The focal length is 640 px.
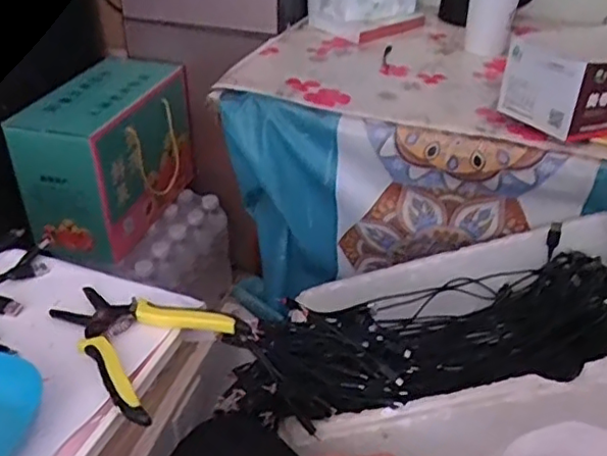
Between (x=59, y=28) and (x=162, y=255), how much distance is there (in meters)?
0.497

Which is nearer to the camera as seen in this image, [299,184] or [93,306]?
[93,306]

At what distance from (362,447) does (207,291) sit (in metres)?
0.568

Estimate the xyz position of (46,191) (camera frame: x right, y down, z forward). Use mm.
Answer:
(-408, -58, 1004)

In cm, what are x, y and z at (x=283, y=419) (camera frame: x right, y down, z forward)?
(-2.1, 19.5, 64.4)

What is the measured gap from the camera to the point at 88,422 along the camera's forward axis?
446 millimetres

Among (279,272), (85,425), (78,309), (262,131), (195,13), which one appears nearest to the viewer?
(85,425)

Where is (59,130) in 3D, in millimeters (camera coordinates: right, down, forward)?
(-366, -147, 953)

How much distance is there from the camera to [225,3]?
109.3 centimetres

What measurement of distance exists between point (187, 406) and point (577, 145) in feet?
2.088

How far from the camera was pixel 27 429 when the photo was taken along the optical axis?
1.418 feet

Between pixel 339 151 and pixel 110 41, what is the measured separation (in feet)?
2.018

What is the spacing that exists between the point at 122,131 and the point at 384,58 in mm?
430

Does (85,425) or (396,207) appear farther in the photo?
(396,207)

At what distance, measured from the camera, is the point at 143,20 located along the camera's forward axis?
1145mm

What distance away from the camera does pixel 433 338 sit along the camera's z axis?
0.708 m

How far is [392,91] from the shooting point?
890 millimetres

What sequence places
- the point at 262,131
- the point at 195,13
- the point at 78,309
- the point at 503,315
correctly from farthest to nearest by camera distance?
the point at 195,13 → the point at 262,131 → the point at 503,315 → the point at 78,309

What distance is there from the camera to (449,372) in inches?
26.90

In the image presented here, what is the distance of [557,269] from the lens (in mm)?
777

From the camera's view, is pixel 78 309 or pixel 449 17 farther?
pixel 449 17

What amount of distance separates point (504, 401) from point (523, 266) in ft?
0.794

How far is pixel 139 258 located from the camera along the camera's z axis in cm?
108.5
